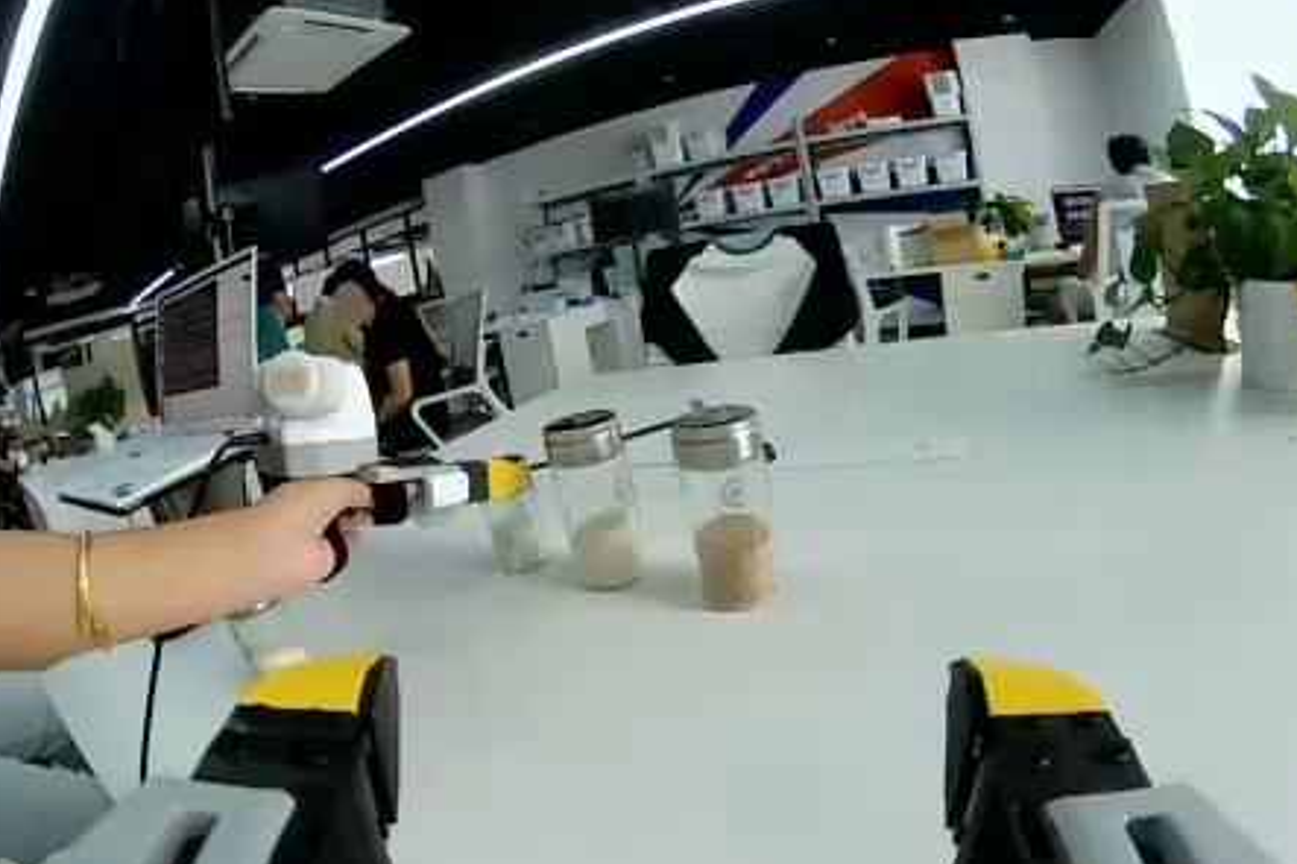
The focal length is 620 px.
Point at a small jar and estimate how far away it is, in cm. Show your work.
Location: (584, 446)
Edges: (576, 413), (619, 586)
Size in the image = √((619 - 576)² + (586 - 413)²) = 178 px
True size ≈ 12.6 cm
Distance from the camera = focal length · true size / size in the image = 620 · 12.6 / 178 = 43.9 cm
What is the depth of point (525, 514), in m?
0.467
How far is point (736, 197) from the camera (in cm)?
505.6
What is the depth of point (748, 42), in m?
4.579
